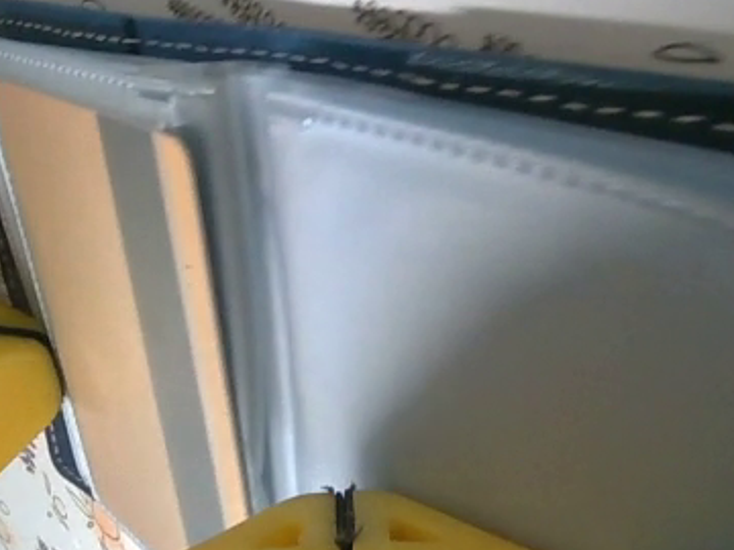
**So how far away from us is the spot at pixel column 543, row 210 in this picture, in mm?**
68 mm

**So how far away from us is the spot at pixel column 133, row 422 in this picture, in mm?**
129 mm

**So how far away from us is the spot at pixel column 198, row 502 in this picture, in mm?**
122 mm

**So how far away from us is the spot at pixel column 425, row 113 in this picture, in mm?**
74 mm

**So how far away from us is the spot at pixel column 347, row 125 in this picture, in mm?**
80 mm

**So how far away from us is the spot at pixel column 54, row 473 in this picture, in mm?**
190 mm

